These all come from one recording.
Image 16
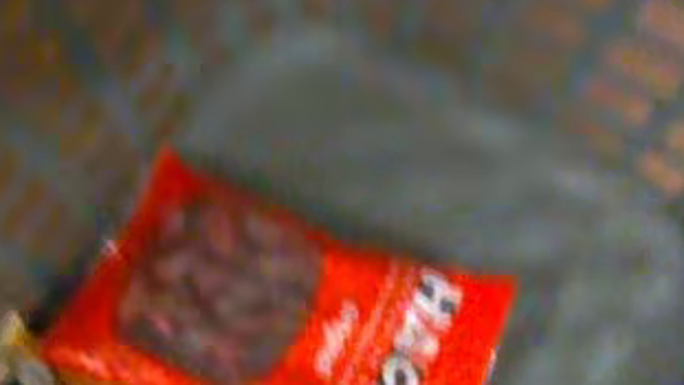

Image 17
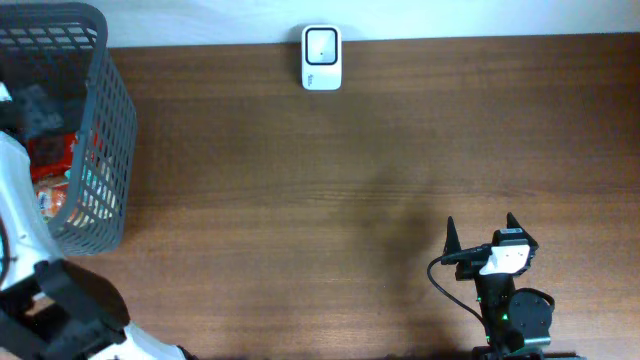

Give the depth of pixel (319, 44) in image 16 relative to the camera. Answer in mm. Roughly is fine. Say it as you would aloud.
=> three hundred forty-seven millimetres
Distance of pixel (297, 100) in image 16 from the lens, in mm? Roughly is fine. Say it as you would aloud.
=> three hundred forty-three millimetres
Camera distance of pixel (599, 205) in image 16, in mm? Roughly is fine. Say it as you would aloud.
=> three hundred thirty-one millimetres
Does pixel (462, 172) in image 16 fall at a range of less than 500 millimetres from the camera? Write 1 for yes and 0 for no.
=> 1
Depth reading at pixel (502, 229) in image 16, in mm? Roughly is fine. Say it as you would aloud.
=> three hundred thirty millimetres
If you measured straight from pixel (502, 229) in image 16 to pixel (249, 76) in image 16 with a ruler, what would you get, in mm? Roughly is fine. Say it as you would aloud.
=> one hundred thirty-four millimetres
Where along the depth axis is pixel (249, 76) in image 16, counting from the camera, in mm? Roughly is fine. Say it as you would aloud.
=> three hundred forty-two millimetres
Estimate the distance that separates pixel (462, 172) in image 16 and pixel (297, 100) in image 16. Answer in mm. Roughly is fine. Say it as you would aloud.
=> eighty-two millimetres
